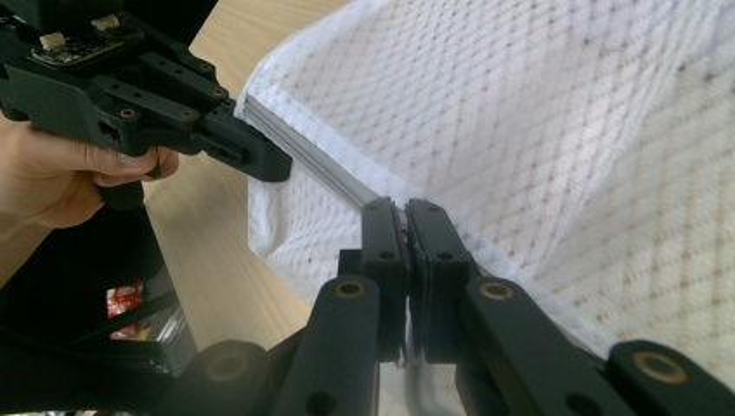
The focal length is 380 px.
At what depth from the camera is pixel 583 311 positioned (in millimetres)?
113

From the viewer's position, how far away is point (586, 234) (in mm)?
125

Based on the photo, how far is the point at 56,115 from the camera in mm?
134

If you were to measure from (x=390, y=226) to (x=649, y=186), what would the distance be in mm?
90

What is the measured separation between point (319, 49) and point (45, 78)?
9.4 centimetres

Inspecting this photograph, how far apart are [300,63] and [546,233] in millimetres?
110

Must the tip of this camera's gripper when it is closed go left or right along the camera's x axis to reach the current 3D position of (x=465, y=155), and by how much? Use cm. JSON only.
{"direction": "right", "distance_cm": 3.0}

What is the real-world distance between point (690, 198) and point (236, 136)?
0.491ft

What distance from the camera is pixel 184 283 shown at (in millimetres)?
283

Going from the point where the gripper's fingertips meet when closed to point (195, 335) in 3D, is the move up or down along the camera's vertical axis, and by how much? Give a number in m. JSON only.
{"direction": "down", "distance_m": 0.081}

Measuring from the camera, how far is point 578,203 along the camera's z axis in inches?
5.06

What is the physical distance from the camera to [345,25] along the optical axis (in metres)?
0.164

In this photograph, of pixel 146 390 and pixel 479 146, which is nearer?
pixel 479 146

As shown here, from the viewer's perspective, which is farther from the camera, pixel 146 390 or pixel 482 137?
pixel 146 390

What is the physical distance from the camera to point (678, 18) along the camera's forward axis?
0.399ft

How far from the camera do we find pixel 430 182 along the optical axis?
5.63 inches

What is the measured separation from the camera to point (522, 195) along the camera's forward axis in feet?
0.453

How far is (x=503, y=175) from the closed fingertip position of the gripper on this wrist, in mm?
55

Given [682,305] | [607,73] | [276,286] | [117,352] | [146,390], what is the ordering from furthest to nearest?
[117,352] → [146,390] → [276,286] → [607,73] → [682,305]

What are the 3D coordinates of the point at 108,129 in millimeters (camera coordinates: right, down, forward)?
(-94, -28, 135)

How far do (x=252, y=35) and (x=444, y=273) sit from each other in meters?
0.333

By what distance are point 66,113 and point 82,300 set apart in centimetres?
160.0

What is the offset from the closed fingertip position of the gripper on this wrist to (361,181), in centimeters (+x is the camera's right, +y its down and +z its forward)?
(-1.1, -1.5, 1.0)

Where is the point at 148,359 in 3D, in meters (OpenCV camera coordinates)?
(-0.839, 0.585, 1.437)

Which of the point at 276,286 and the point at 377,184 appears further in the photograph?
the point at 276,286

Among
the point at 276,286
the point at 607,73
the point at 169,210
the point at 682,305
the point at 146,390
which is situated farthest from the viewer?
the point at 146,390

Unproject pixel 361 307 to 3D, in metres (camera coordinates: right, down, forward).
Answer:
(-0.001, 0.017, 0.063)
